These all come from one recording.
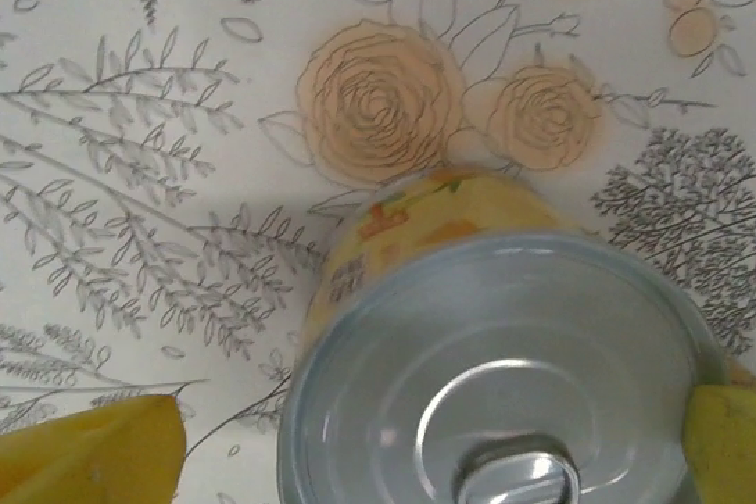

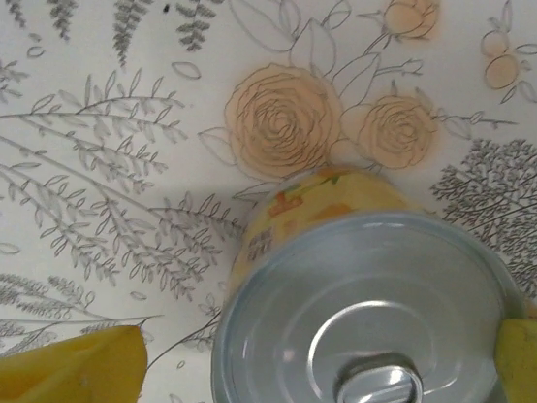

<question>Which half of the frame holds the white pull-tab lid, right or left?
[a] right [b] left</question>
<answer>[a] right</answer>
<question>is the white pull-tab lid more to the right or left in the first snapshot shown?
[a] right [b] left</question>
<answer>[a] right</answer>
